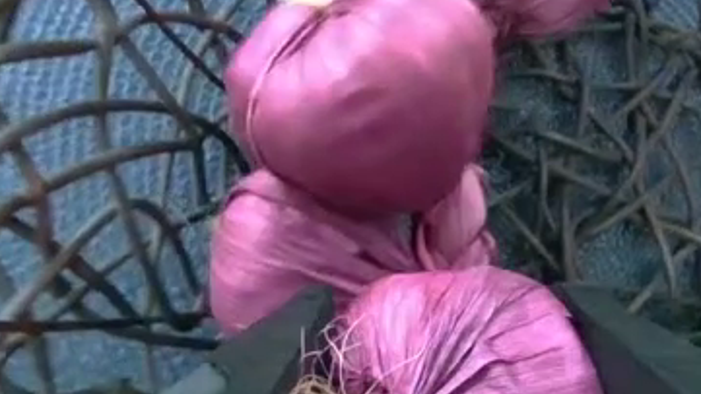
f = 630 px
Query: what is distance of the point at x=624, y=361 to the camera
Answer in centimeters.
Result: 8 centimeters
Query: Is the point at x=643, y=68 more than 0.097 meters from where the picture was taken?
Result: yes
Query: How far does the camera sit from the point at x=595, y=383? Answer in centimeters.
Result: 8 centimeters
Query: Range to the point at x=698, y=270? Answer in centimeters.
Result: 22 centimeters
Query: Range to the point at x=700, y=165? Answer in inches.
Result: 9 inches
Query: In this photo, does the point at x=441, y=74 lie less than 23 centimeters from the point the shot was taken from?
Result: yes
